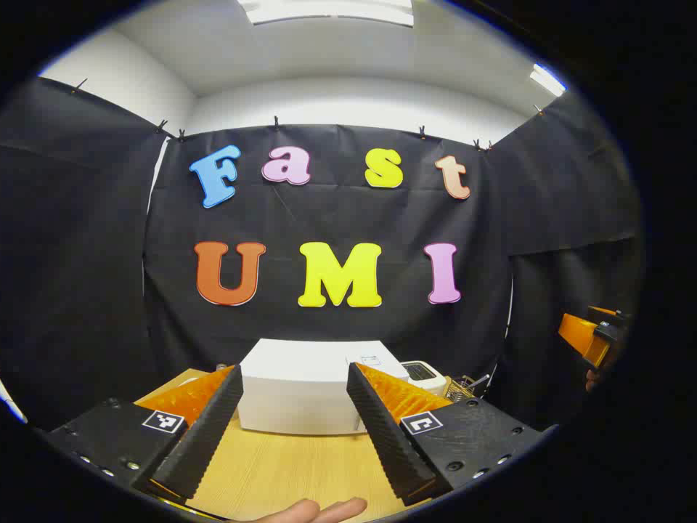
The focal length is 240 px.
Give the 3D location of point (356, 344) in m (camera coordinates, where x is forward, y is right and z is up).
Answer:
(0.674, 0.032, -0.288)

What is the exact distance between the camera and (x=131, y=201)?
0.60 m

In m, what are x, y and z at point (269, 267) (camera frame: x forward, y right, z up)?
(0.857, -0.302, -0.027)

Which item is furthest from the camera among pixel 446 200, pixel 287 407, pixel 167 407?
pixel 446 200

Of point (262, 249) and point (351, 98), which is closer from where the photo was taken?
point (262, 249)

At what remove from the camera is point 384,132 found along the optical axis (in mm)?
1011

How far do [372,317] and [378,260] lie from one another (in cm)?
25.9

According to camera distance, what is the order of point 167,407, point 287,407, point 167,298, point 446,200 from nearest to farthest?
point 167,407 < point 287,407 < point 167,298 < point 446,200

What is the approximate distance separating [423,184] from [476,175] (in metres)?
0.34

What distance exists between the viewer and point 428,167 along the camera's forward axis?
100.4 centimetres

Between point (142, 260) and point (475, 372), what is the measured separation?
1.57m

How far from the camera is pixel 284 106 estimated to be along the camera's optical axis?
111.8 centimetres

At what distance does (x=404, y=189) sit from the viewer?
3.230 ft

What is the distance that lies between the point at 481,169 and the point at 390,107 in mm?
654

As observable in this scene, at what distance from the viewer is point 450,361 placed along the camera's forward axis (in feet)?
2.84

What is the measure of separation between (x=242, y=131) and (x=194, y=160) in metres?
0.29

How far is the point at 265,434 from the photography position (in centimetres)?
40.3

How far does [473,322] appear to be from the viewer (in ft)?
2.90

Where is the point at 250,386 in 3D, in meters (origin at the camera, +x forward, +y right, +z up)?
(0.392, -0.193, -0.302)

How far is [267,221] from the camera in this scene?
2.876ft

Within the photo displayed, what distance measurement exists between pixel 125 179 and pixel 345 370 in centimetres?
110.6

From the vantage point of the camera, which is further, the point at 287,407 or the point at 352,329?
the point at 352,329

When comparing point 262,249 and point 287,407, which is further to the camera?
point 262,249
